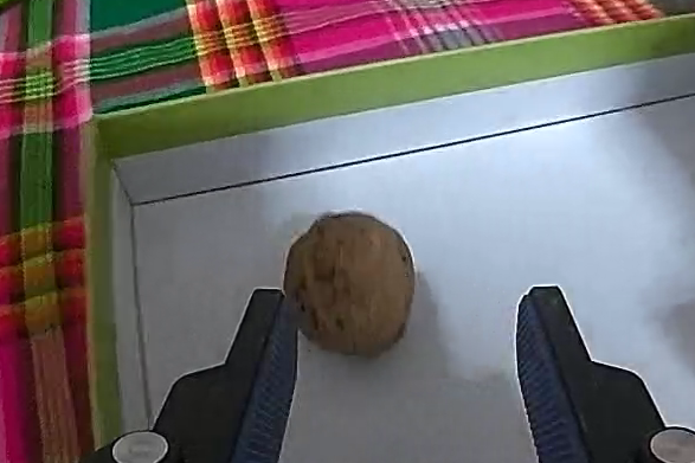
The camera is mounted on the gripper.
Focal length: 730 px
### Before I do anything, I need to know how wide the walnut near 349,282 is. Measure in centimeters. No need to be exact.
3 cm.

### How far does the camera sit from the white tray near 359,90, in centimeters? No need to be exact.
18 cm.

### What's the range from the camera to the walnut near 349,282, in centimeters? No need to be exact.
15 cm.

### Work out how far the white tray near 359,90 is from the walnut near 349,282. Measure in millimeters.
52 mm.

